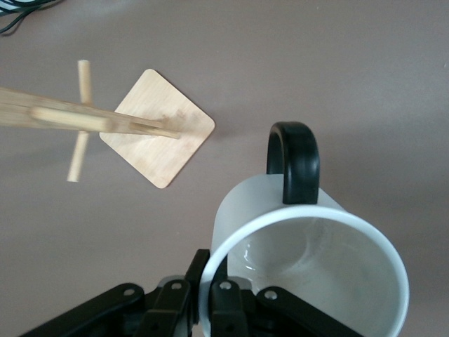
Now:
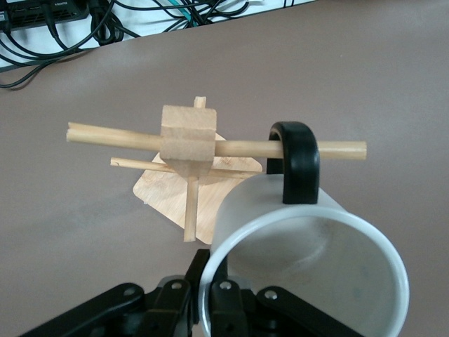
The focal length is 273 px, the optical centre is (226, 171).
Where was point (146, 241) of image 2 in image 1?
[110, 179]
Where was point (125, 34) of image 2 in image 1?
out of view
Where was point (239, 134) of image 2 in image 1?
[197, 89]
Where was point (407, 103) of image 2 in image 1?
[386, 66]
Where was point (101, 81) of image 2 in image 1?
[76, 30]
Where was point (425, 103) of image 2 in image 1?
[409, 67]
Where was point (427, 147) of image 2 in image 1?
[400, 118]
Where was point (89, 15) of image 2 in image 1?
out of view
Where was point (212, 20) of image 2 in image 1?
out of view
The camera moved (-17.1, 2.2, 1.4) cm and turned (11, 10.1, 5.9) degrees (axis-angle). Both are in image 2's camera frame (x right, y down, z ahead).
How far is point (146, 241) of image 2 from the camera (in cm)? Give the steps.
In image 1: (110, 179)
Lens distortion: small
With the camera's turn undone = (110, 179) rotated by (-11, -10.1, -5.9) degrees = (48, 252)
Shift in x = 48 - 146 = -98 px
Pixels from centre = 48 - 226 = -178 px
Depth = (focal length · move right - pixels from centre · move ahead) / shift = (273 · (-17.1) - (-178) · 1.4) / (-98) = (-4668.3 - (-249.2)) / (-98) = -4419.1 / (-98) = 45.1 cm
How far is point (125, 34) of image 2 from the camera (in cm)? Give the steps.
In image 1: out of view, so can't triangulate
Depth ≈ 47.6 cm
